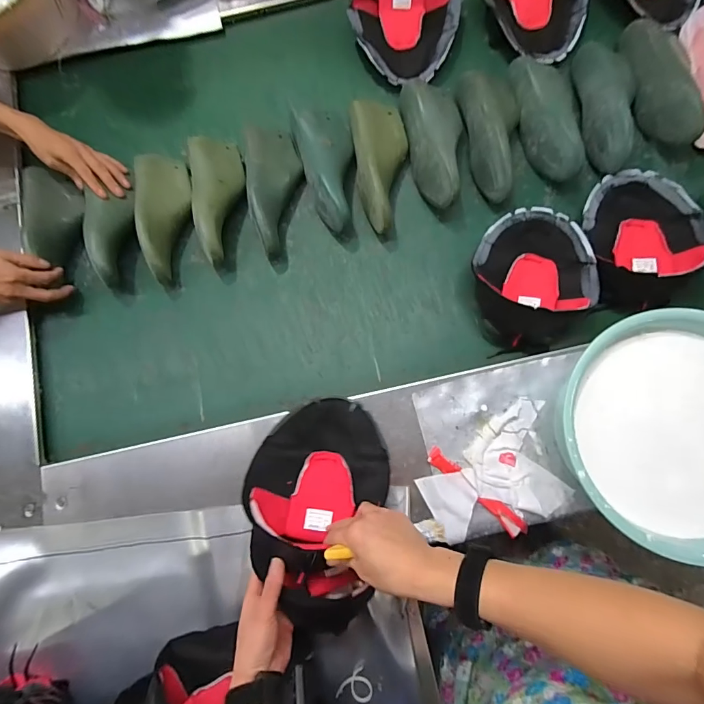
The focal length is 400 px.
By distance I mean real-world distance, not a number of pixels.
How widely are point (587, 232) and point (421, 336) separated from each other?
0.32 meters

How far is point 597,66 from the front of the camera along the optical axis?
0.68 meters

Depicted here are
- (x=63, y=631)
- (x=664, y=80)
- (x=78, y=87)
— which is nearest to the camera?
(x=63, y=631)

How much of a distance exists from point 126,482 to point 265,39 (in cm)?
86.8

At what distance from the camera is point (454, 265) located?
27.33 inches

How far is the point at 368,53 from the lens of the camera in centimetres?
73.2

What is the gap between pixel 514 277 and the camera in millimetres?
658

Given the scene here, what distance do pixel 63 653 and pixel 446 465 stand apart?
621 millimetres

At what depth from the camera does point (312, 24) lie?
30.23 inches

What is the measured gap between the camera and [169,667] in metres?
0.48

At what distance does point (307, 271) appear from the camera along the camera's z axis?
27.98 inches

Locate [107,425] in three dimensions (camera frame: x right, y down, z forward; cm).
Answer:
(-40.7, 12.2, 66.1)

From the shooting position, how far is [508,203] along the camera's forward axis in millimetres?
711

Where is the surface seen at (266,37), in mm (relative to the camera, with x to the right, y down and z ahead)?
(-169, -625, 789)

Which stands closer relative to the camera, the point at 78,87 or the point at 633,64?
the point at 633,64

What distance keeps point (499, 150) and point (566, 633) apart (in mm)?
646

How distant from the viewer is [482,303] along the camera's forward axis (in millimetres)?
647

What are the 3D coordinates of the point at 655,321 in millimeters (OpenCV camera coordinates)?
(404, -41, 530)

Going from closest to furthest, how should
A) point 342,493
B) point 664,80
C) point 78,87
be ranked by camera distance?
point 342,493 < point 664,80 < point 78,87

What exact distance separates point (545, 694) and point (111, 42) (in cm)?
121.4

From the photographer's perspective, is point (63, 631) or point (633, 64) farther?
point (633, 64)

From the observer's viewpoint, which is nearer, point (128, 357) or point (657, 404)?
point (657, 404)

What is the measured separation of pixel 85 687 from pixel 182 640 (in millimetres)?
188
